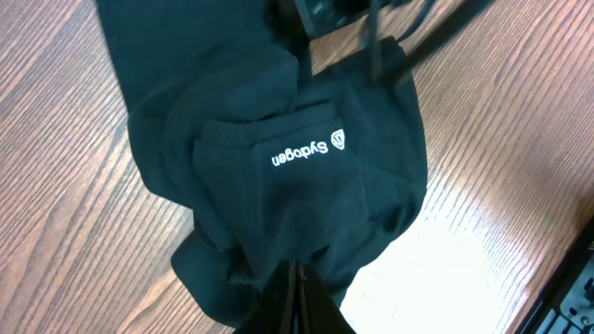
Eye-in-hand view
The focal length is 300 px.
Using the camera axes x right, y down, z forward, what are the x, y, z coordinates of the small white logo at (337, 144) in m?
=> (0.036, -0.022, 0.275)
